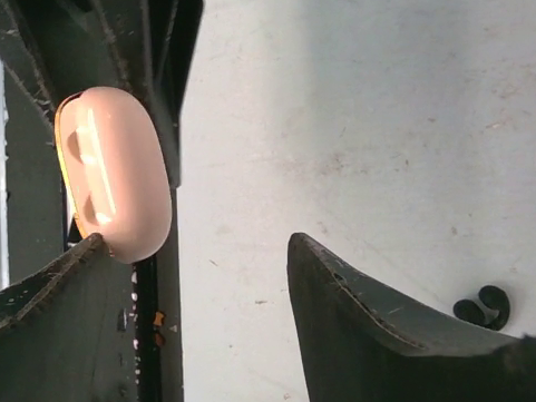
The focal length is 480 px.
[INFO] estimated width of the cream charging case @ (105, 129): 1.2 inches
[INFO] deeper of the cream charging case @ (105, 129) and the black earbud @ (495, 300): the black earbud
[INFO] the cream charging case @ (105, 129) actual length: 2.2 inches
